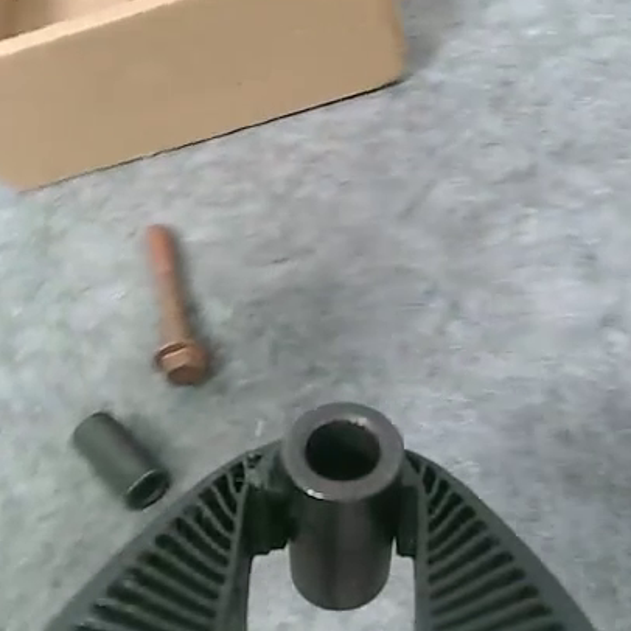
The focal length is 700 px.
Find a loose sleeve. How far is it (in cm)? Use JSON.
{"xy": [123, 459], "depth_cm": 23.4}
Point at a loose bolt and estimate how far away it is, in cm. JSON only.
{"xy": [171, 308], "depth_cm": 26.5}
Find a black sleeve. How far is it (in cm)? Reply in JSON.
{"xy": [342, 459], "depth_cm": 11.3}
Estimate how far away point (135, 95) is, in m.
0.284
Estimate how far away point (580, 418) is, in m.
0.230
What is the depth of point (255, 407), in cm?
25.2
